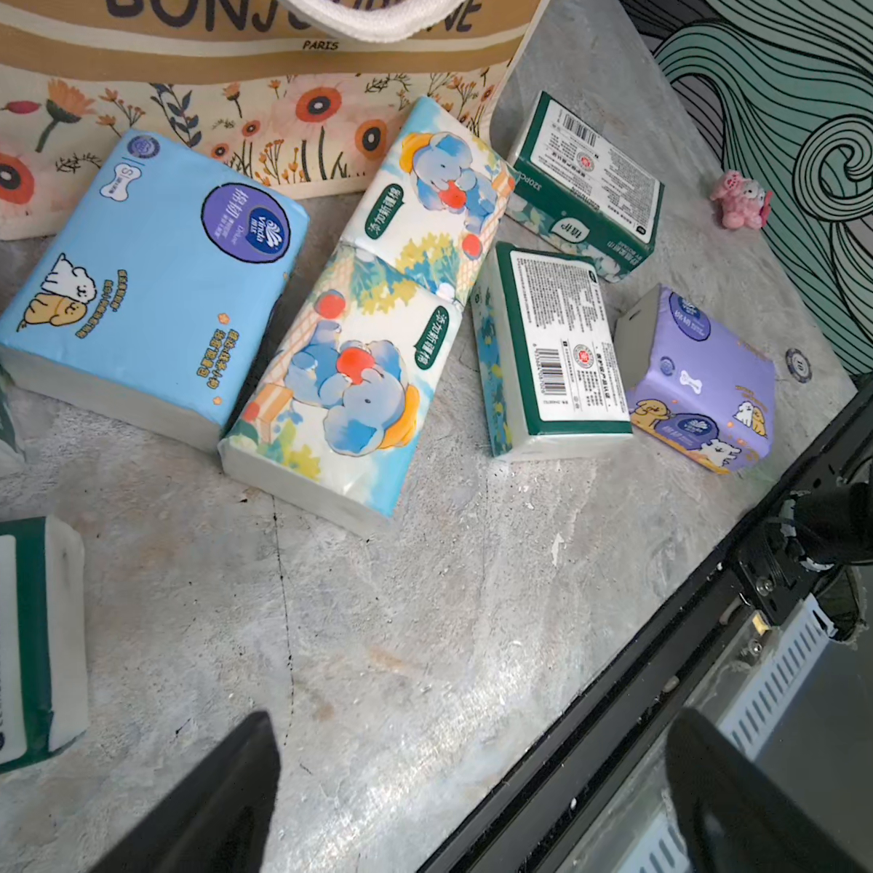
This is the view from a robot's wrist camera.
- In the OpenGL convention, where the camera looks down the negative z axis, which object has a z value nearer to zero, the light blue pack at x=154, y=280 or the purple pack at x=701, y=378?
= the light blue pack
- If you stood behind the camera looking the way it points, which hand would be on the side of the light blue pack at x=154, y=280: left or right?
= left
- Scanning the image column by column from right to left, which do you reach first, the light blue pack at x=154, y=280 or the purple pack at x=701, y=378?
= the purple pack
- If the purple pack at x=701, y=378 were moved to exactly where the light blue pack at x=154, y=280 is, would it look bigger in the photo?
= yes
